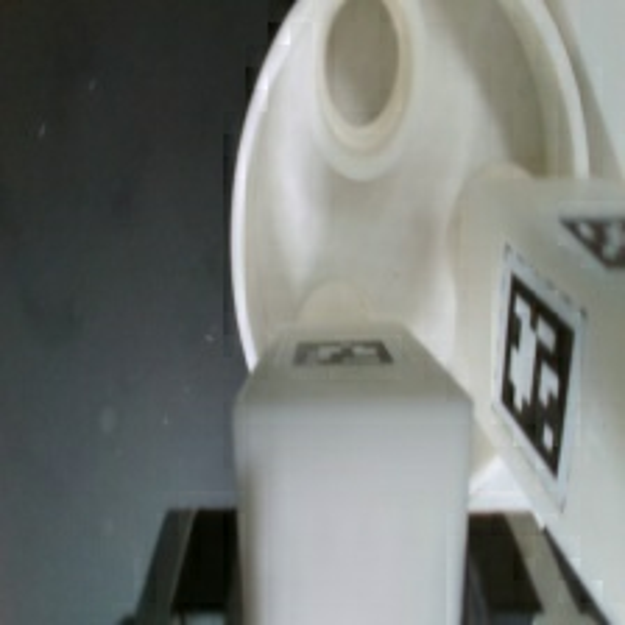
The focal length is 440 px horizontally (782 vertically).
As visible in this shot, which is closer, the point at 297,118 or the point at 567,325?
the point at 567,325

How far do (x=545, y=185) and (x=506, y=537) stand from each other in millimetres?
70

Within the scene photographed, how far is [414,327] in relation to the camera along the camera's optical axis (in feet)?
0.512

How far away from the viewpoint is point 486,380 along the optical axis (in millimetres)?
118

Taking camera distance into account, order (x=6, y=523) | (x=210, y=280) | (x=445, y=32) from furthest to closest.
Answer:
(x=6, y=523) → (x=210, y=280) → (x=445, y=32)

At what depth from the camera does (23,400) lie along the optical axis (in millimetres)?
172

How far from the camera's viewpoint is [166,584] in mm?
74

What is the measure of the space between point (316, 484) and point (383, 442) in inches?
0.46

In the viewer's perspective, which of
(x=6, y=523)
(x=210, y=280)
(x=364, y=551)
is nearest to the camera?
(x=364, y=551)

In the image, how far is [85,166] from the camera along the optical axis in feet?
0.504

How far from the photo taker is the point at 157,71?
0.482 ft

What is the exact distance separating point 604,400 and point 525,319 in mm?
23

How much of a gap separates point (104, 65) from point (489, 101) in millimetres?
125

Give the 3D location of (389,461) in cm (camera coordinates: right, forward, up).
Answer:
(1.2, 7.2, -1.4)

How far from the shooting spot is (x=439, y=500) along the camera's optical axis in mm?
73

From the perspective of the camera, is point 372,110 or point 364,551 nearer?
point 364,551

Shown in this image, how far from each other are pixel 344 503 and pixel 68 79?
0.428 feet

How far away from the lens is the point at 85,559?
0.611 ft

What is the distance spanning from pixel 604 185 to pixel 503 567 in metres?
0.081

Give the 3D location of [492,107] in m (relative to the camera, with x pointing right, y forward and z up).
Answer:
(0.056, 0.140, 0.036)

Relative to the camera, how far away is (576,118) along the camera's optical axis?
0.120m

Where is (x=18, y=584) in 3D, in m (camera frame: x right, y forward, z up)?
(-0.129, 0.189, -0.067)

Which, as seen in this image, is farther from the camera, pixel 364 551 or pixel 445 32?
pixel 445 32
